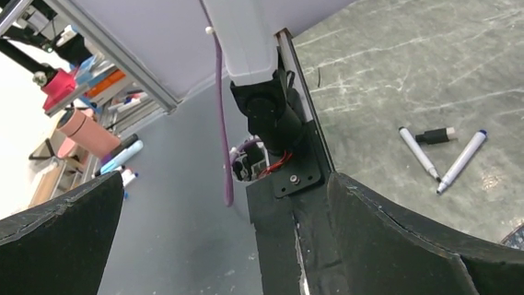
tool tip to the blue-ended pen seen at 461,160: 0.332 m
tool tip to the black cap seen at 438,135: 0.345 m
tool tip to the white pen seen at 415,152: 0.339 m
